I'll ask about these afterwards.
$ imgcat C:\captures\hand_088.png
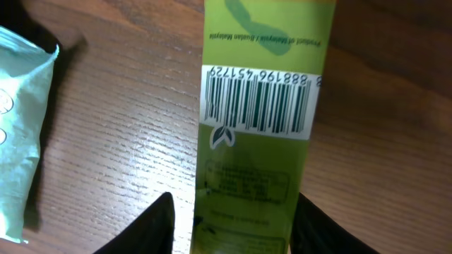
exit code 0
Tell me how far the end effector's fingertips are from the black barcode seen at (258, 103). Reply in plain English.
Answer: Looks like 5.1 cm.
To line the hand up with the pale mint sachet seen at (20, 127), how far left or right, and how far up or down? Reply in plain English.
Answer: Translate 10.6 cm to the left and 2.1 cm up.
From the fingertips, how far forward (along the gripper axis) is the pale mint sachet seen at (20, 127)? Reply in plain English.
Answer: Looks like 3.4 cm.
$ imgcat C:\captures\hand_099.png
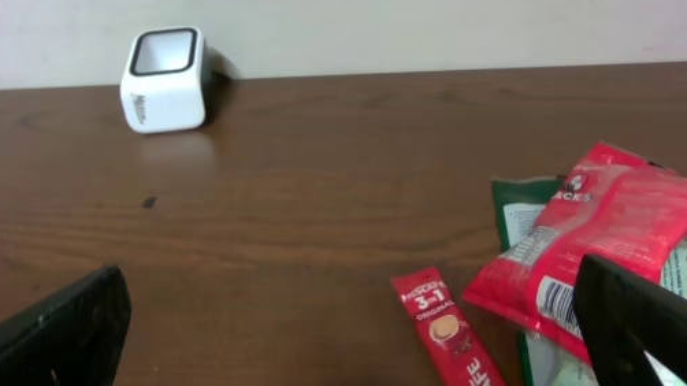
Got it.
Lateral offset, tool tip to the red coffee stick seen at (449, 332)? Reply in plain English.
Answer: Around 6.2 cm to the right.
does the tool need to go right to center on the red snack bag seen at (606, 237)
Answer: Yep
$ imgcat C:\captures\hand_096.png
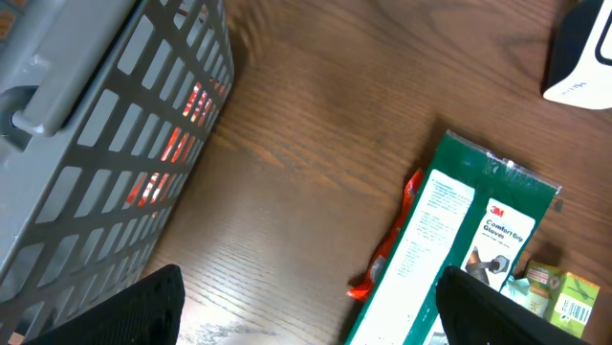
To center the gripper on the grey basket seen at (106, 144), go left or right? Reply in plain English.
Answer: Left, that's it.
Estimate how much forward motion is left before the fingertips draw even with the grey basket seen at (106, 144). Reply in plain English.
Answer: About 6.5 cm.
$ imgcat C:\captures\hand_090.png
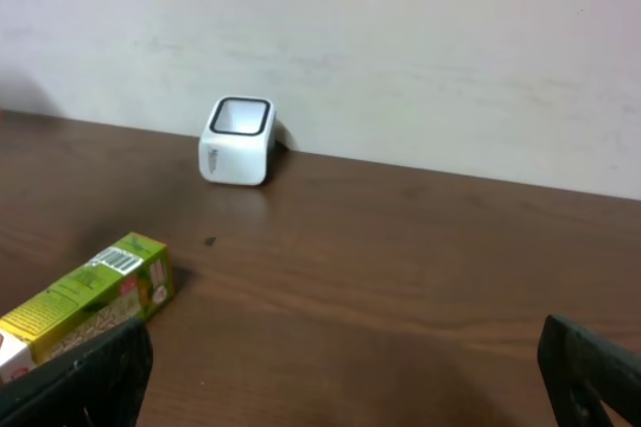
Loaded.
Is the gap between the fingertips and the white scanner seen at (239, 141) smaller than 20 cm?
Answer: Nope
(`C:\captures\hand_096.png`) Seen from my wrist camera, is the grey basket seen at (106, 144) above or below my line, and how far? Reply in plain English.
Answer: Looks like 2.0 cm up.
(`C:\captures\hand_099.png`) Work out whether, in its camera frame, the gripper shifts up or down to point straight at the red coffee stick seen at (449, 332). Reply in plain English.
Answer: Camera frame says down.
